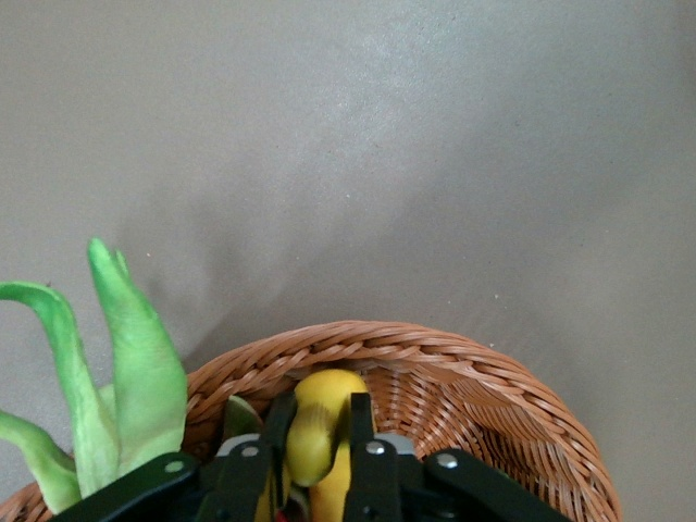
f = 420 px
**Question:** How far away does the banana @ (322, 430) sit from the point where this was shot, in millimetres? Just the number.
**Answer:** 141

**Question:** How far away does the surface at (634, 170) sit from the point where this was shot, in millimetres? Just the number.
**Answer:** 248

**Question:** How far away does the surface at (224, 397) sit from the point where this was shot, in millimetres? Just the number.
**Answer:** 169

**Question:** How far away does the surface at (317, 171) sit from the point where this was shot, in millimetres? Just the number.
**Answer:** 229

